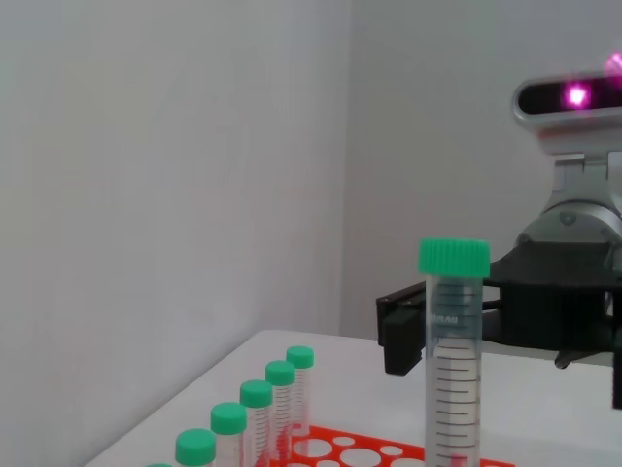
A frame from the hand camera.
1. is pixel 77,218 nearer to camera compared to pixel 158,406
Answer yes or no.
Yes.
2. pixel 152,326 vs pixel 345,306, which is further away
Reply in plain English.
Of pixel 152,326 and pixel 345,306, the one farther from the camera is pixel 345,306.
3. Measured from the camera, is pixel 444,134 farther than pixel 552,383? Answer yes or no.
Yes.
4. What's the distance to pixel 192,385 from the camera position? Reply in plain English.
From the lens, pixel 192,385 is about 0.671 m away.
5. Taking depth into account, what's the distance between pixel 158,406 and pixel 192,385? Reply in plain English.
As the crow flies, pixel 158,406 to pixel 192,385 is 0.052 m.
